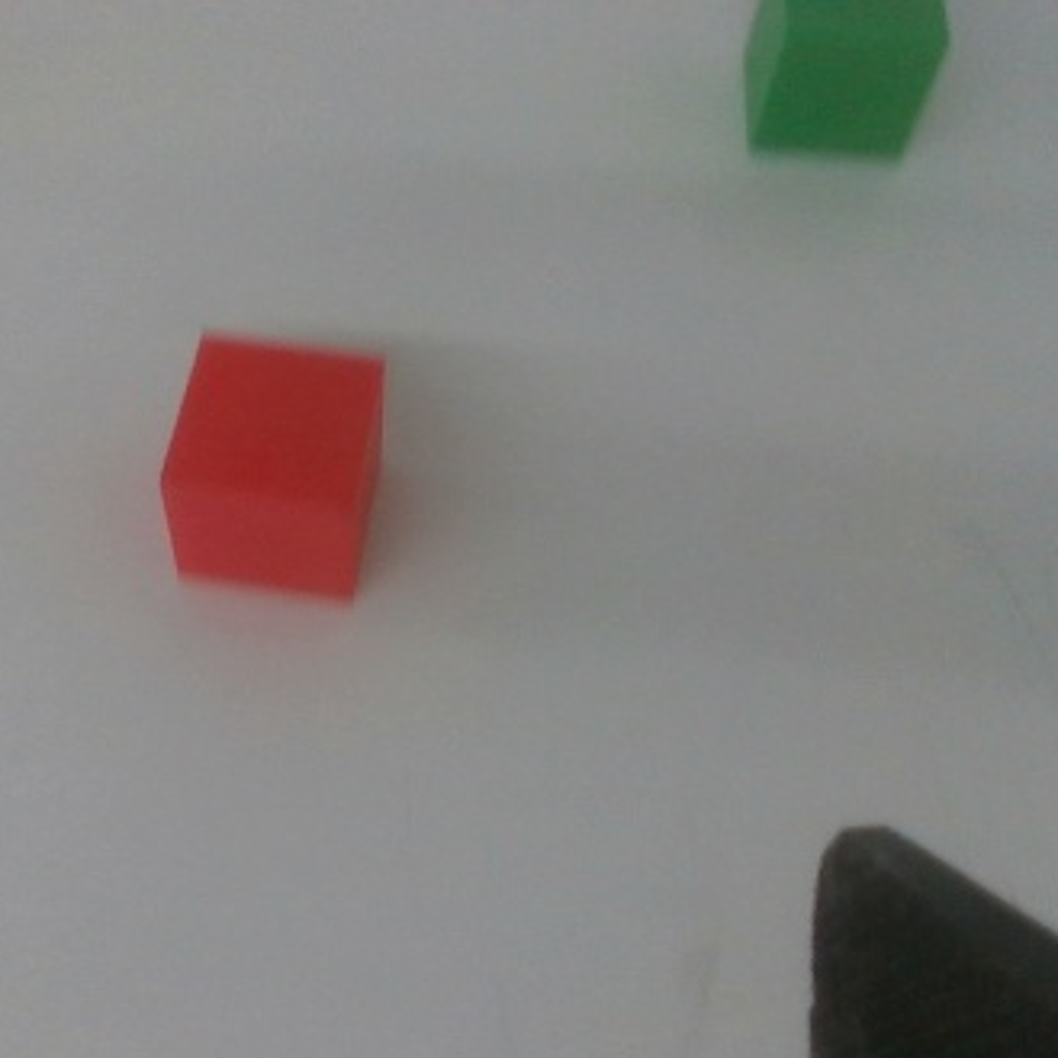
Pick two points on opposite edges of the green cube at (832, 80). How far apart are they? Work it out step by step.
Actual size ~ 5.8 cm
Opposite edges: (744, 80), (937, 80)
Size in pixels = 937 - 744 = 193 px
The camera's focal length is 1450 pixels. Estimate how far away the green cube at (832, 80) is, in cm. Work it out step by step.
Distance = focal length * actual size / size in pixels = 1450 * 5.8 / 193 = 43.6 cm
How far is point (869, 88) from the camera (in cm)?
45.2
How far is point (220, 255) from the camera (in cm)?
46.2
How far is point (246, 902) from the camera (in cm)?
35.6
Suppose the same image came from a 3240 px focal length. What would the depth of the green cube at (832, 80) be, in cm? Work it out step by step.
Distance = focal length * actual size / size in pixels = 3240 * 5.8 / 193 = 97.4 cm
